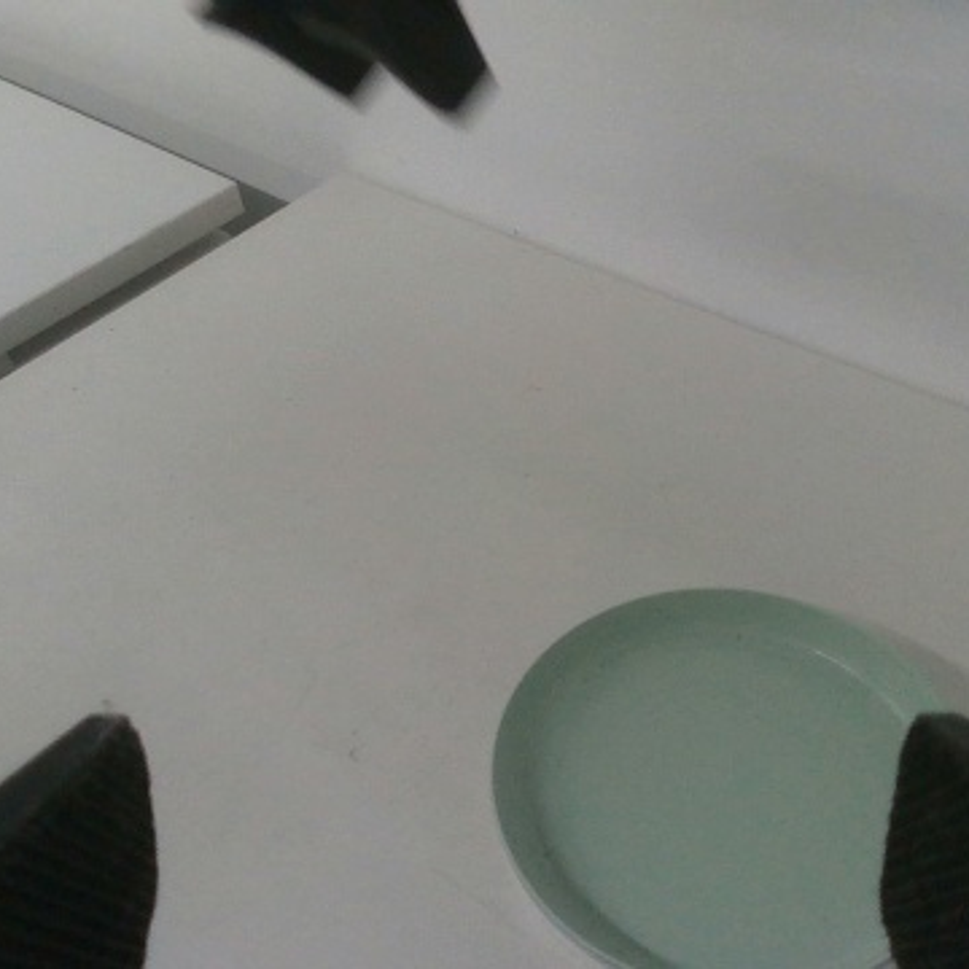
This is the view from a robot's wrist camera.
does the mint green bowl at (x=706, y=722) fall within 200 mm of gripper tips
Write 1 for yes and 0 for no.

0

